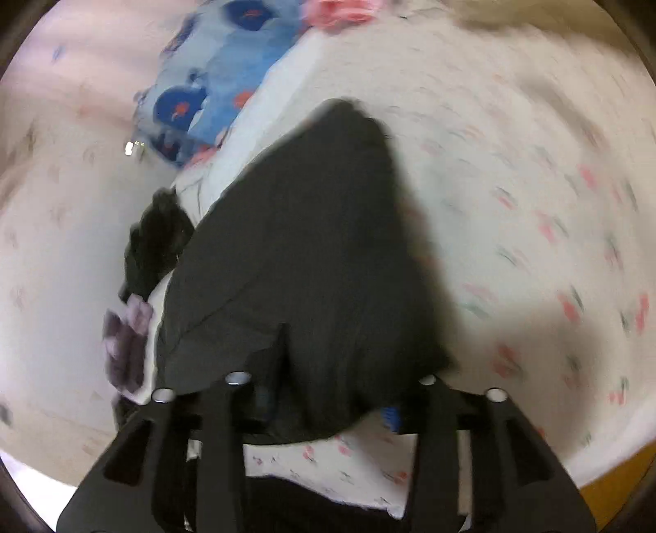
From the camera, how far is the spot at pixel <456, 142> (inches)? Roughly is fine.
7 in
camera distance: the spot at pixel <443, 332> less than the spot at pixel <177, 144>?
Yes
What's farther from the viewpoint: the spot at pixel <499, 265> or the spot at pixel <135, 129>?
The spot at pixel <135, 129>
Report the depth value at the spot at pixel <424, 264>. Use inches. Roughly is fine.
6 in
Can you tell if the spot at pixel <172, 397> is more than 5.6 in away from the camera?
No
